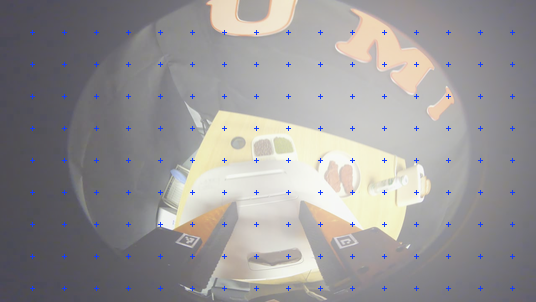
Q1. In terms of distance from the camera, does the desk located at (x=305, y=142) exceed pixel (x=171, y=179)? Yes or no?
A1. no

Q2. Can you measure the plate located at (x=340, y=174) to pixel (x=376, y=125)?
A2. I get 0.298 m.

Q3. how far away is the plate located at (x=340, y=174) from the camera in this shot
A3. Depth: 0.448 m.

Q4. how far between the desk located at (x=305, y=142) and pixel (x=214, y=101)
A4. That's roughly 0.602 m.

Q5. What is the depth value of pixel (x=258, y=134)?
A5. Maybe 0.505 m.

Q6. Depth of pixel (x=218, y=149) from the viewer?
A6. The camera is 0.470 m from pixel (x=218, y=149).

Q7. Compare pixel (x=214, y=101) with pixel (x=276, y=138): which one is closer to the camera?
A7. Pixel (x=276, y=138).

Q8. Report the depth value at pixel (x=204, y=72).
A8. It's about 0.492 m away.

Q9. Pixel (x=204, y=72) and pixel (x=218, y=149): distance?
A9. Best guess: 0.458 m.

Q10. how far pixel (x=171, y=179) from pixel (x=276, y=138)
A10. approx 0.977 m

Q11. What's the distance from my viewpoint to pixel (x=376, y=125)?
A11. It's roughly 0.430 m from the lens.

